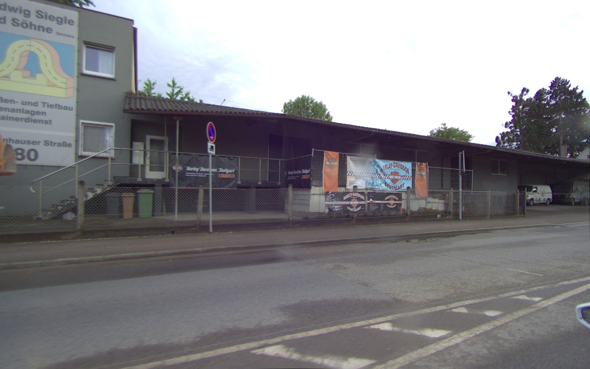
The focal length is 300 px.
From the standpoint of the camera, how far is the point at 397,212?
1347 centimetres

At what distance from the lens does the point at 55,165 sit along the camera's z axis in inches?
467

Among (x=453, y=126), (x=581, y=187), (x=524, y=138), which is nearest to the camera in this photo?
(x=581, y=187)

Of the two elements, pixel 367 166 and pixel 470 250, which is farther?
pixel 367 166

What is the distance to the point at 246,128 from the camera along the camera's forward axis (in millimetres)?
15563

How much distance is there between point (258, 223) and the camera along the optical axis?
33.7 ft

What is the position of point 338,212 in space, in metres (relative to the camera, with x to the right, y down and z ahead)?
(1.79, 1.09, 13.25)

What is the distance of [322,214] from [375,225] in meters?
2.27

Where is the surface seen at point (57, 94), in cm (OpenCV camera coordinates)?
(-943, -346, 1189)

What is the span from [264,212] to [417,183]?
26.0 ft

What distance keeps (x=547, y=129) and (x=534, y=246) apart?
64792mm

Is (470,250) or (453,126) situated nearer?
(470,250)

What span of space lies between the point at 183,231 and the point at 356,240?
5249 millimetres

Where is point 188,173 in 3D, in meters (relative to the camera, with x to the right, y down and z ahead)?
(-4.53, -0.53, 12.61)

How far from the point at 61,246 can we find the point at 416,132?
661 inches

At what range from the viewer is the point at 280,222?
10679mm

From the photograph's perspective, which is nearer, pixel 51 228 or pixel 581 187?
pixel 51 228

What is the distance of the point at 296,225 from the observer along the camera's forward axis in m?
10.9

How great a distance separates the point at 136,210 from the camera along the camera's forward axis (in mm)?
11644

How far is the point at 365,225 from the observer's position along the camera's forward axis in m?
11.6

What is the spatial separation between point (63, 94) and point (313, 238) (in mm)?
11405

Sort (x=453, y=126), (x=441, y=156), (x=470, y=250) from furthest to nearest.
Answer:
(x=453, y=126) > (x=441, y=156) > (x=470, y=250)

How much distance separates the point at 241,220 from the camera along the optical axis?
1000 centimetres
